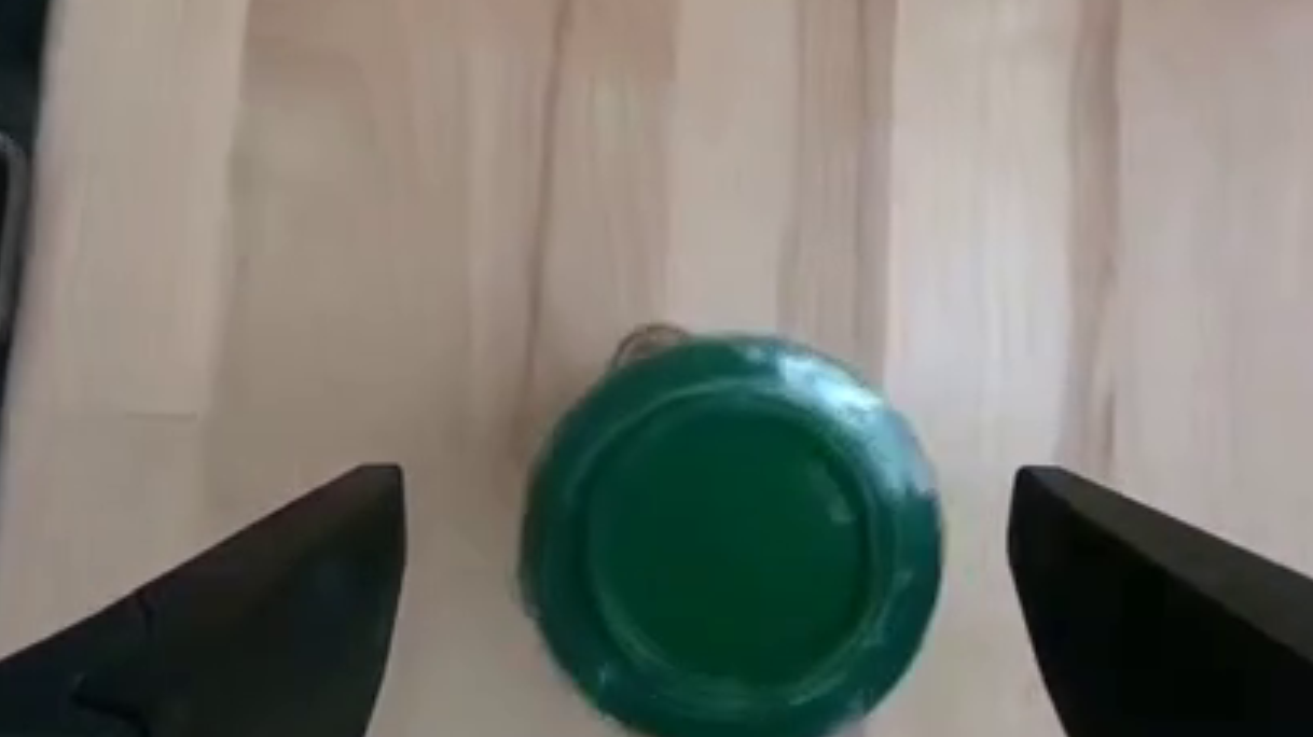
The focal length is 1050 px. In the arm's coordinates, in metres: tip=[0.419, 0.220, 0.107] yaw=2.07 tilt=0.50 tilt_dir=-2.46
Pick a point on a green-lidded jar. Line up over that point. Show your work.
Green-lidded jar: pixel (732, 541)
Going straight down, the gripper lands at: (713, 498)
Error right in the image ≈ 0.001 m
Error up in the image ≈ -0.004 m
Image right, in the arm's axes = (cos(yaw), sin(yaw)) = (cos(2.07), sin(2.07)) = (-0.479, 0.878)
Image up, in the arm's axes = (-sin(yaw), cos(yaw)) = (-0.878, -0.479)
Move = error right × image right + error up × image up = 0.001 × (-0.479, 0.878) + (-0.004) × (-0.878, -0.479) = (0.003, 0.003) m
Target = tip + move = (0.419, 0.220) + (0.003, 0.003) = (0.422, 0.223) m
Length of the move = √(0.003² + 0.003²) = 0.004 m
Already lined up (within 0.02 m)? 0.004 < 0.02, so yes
